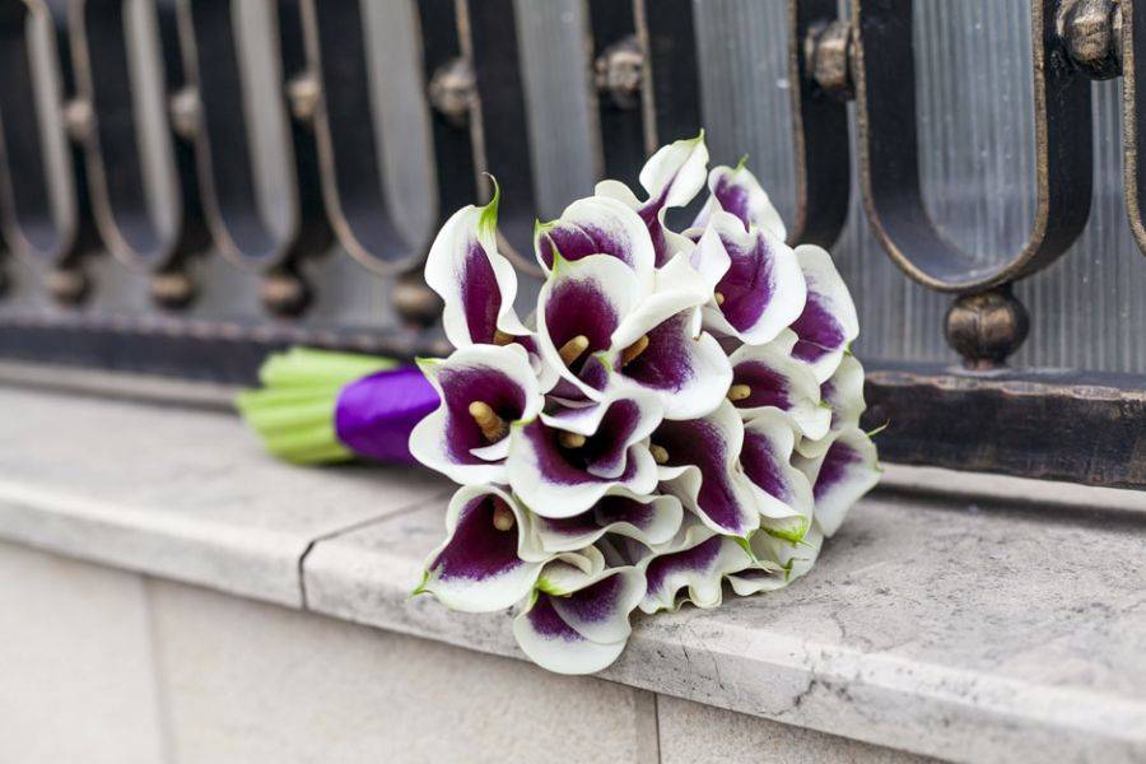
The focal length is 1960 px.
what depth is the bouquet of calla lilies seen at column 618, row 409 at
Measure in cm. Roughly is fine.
86 cm

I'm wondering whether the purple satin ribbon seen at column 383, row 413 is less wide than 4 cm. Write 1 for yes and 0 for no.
0

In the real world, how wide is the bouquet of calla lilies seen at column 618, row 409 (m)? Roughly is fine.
0.18 m

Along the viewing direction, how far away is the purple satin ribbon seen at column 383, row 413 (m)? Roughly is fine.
1.13 m

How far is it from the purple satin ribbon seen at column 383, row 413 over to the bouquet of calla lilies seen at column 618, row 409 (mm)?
299 mm

